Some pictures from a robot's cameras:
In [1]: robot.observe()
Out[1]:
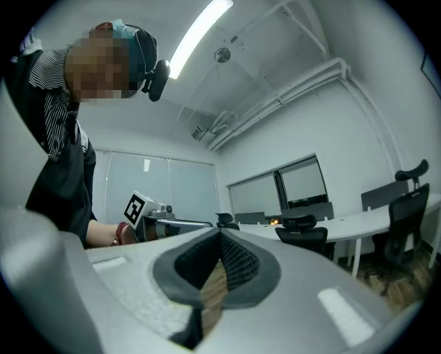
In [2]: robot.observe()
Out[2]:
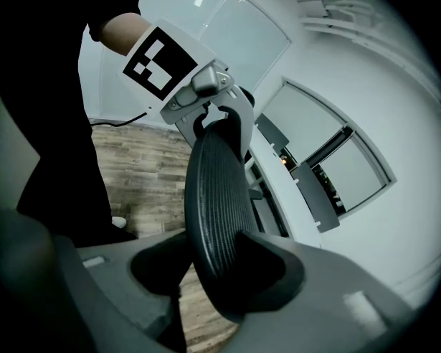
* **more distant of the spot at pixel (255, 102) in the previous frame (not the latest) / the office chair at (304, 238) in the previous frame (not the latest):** The spot at pixel (255, 102) in the previous frame (not the latest).
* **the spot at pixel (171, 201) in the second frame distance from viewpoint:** 3.7 feet.
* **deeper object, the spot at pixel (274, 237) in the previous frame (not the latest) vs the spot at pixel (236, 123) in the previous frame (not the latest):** The spot at pixel (236, 123) in the previous frame (not the latest).
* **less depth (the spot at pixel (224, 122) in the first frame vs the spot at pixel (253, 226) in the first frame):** The spot at pixel (253, 226) in the first frame.
